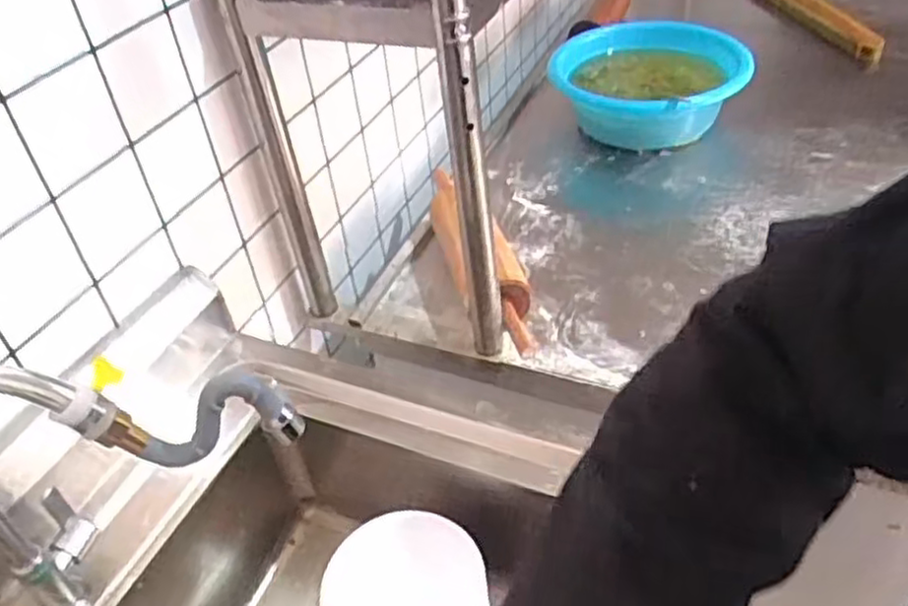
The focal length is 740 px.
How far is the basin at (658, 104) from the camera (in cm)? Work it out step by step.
Edges: (547, 75), (754, 75)
Real span ≈ 37.4 cm
Span in pixels = 754 − 547 = 207 px
Depth = focal length × real span / span in pixels = 740 × 37.4 / 207 = 133.7 cm
